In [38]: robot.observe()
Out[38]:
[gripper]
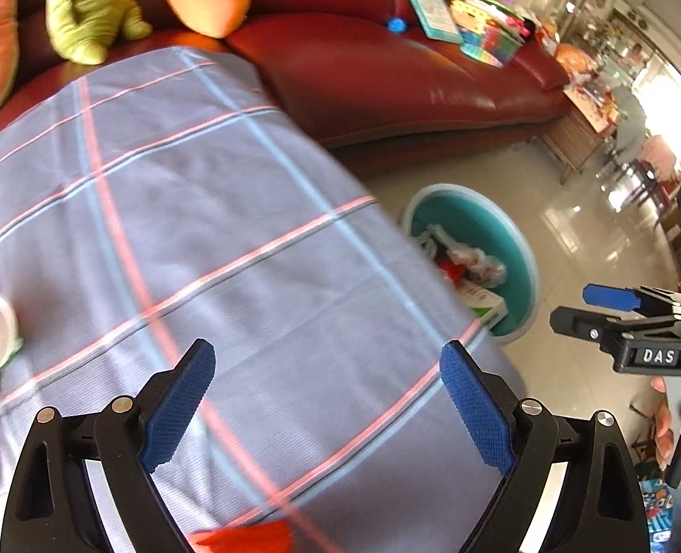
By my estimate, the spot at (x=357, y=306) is 22.1 cm from the camera.
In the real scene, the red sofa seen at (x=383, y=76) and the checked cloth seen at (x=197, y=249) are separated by 58.6 cm, point to point.
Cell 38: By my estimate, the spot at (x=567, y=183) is 154.7 cm from the camera.
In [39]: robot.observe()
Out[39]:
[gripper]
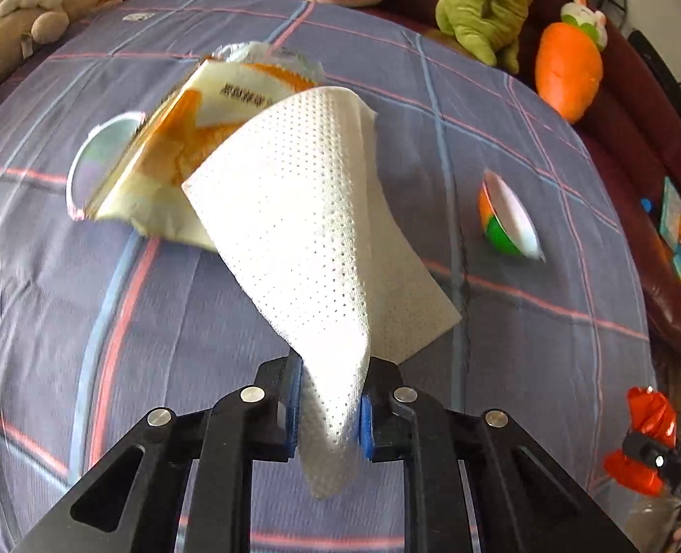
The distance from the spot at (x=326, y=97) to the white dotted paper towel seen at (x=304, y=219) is 5.3 cm.
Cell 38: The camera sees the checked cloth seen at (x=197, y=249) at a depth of 20.6 cm.
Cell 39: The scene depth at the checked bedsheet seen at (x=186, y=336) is 11.9 cm.
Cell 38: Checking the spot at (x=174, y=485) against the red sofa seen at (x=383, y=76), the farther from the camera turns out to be the red sofa seen at (x=383, y=76).
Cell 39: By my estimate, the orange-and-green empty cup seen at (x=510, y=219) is 19.0 cm from the camera.
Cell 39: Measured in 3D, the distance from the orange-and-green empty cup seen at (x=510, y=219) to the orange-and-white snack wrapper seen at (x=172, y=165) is 21.0 cm.
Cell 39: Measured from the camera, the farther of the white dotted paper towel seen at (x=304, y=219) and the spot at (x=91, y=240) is the spot at (x=91, y=240).
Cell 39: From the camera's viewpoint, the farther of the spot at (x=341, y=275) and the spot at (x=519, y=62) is the spot at (x=519, y=62).
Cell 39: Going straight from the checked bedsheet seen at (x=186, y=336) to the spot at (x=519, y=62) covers 97.9 cm.
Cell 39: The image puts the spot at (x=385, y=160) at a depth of 19.6 cm.
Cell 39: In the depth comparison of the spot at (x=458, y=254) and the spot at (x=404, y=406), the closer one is the spot at (x=404, y=406).
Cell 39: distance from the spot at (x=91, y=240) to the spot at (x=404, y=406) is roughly 16.5 cm
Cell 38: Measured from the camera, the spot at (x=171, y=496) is 12.9 cm away.
